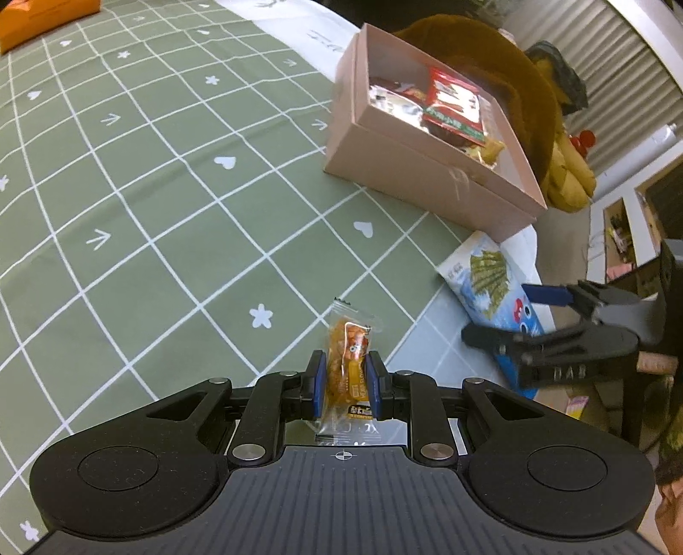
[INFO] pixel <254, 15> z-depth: 31 centimeters
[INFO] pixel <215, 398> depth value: 8 centimeters
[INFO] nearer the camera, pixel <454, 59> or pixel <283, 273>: pixel <283, 273>
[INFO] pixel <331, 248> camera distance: 21 centimeters
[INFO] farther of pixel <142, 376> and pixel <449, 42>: pixel <449, 42>
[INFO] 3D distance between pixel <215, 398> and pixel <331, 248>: 14 centimeters
